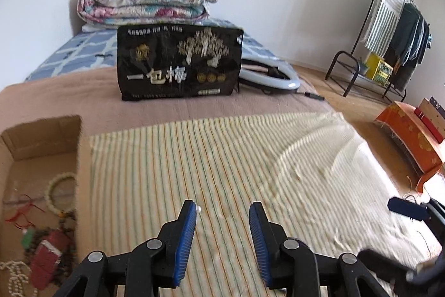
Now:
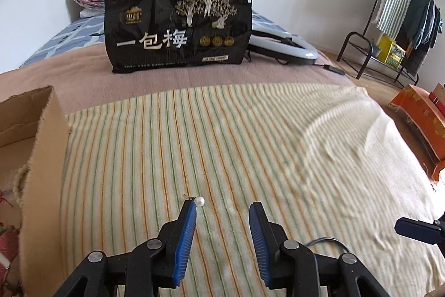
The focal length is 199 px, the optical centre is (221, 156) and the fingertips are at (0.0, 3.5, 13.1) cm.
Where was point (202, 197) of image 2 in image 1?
[199, 206]
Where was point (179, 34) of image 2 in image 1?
[179, 70]
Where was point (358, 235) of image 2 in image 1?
[319, 238]
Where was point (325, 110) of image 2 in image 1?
[299, 137]
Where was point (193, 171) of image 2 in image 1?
[192, 187]
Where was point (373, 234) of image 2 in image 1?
[332, 237]
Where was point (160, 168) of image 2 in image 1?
[168, 185]
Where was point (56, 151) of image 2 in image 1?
[84, 169]
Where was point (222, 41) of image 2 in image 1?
[215, 77]
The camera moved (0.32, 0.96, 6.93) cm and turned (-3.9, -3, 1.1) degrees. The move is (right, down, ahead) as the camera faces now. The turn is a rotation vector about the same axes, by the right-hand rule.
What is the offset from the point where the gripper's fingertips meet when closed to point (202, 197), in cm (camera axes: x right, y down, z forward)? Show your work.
Same point in image 1: (199, 206)
Lens distortion: small
Corrected for the turn = (199, 206) rotated by (3.9, 3, -1.1) degrees = (211, 192)
Disparity in x = 211 − 202 = 9 px, too small to triangulate
Depth by eye ≈ 15.9 cm
Right of the camera = (x − centre x) × depth ÷ focal length = (202 − 221) × 15.9 ÷ 199 = -1.5 cm
Down from the camera = (y − centre y) × depth ÷ focal length = (197 − 156) × 15.9 ÷ 199 = 3.3 cm
From the fingertips = (right, down, depth) − fingertips = (-1.5, 3.3, 15.9) − (0.0, 3.5, 13.1) = (-1.5, -0.2, 2.8) cm
Is that point where the fingertips would close? no
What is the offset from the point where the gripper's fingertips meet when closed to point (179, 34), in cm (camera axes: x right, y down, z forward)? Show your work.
Same point in image 1: (179, 70)
Lens distortion: too large to triangulate
Depth by eye ≈ 26.2 cm
Right of the camera ≈ -6.5 cm
Down from the camera ≈ -19.0 cm
From the fingertips = (right, down, depth) − fingertips = (-6.5, -19.0, 26.2) − (0.0, 3.5, 13.1) = (-6.5, -22.5, 13.1) cm
Is that point where the fingertips would close? no
